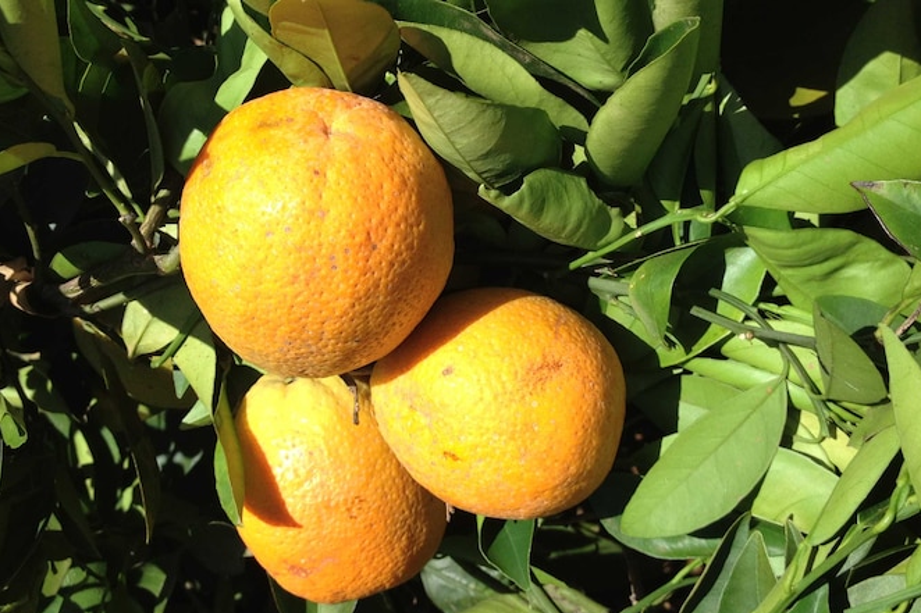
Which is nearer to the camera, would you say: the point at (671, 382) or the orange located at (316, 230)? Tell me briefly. Should be the orange located at (316, 230).
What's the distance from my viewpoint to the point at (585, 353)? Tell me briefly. Maybe 0.414 metres.
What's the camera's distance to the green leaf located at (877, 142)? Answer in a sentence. Its depth is about 0.379 metres.
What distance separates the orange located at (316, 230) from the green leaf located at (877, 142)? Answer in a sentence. It's about 0.158 metres.
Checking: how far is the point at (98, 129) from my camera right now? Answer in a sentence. I'd say 0.428 metres.
